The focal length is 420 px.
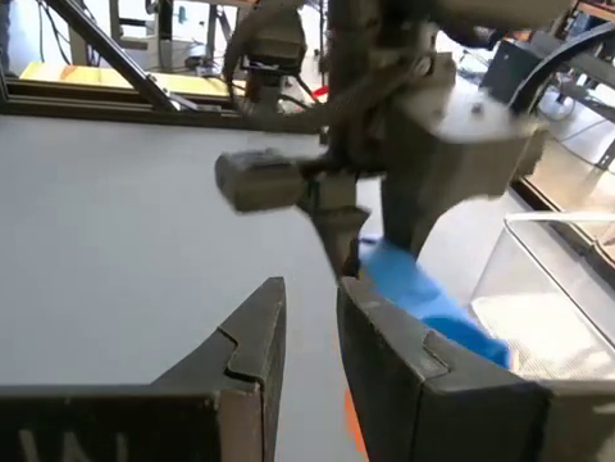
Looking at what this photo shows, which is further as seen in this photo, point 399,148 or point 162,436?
point 399,148

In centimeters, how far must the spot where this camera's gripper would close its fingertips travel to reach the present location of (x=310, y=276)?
30.9

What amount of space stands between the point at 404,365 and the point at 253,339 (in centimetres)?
2.5

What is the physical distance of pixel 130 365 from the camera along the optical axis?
30.1 cm

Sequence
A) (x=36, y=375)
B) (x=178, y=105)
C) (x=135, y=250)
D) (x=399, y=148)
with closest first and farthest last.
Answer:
(x=399, y=148) < (x=36, y=375) < (x=135, y=250) < (x=178, y=105)

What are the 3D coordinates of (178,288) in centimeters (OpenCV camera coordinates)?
(-11.6, 5.1, 36.9)

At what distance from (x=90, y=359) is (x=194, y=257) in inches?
5.37

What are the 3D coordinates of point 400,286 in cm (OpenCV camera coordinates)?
(5.1, 3.1, 23.5)

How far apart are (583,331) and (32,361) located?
0.487 meters

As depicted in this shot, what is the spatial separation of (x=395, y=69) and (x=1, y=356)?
32.0 cm

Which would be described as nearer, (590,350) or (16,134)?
(590,350)

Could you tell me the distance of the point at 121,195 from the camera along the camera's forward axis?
0.455 metres

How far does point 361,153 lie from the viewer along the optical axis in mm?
219

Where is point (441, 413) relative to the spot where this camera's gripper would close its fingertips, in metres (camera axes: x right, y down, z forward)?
(0.014, 0.005, -0.054)

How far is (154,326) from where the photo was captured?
332mm

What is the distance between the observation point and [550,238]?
53.6cm

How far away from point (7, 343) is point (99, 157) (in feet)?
0.913

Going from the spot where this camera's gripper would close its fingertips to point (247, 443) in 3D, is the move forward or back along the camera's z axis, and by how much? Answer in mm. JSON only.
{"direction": "back", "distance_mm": 58}

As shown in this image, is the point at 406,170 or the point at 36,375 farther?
the point at 36,375

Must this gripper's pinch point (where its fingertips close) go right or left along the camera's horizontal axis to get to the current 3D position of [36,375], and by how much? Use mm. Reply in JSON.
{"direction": "left", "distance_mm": 193}

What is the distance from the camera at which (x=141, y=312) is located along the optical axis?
340mm

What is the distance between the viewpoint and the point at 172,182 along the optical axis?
49.5 centimetres

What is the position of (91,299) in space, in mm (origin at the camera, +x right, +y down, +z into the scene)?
(-181, 57, 339)

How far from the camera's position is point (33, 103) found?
1.809 ft

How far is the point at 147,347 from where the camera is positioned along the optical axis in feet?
1.039

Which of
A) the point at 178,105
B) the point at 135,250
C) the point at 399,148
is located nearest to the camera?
the point at 399,148

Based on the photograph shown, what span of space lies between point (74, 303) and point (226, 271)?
0.437 feet
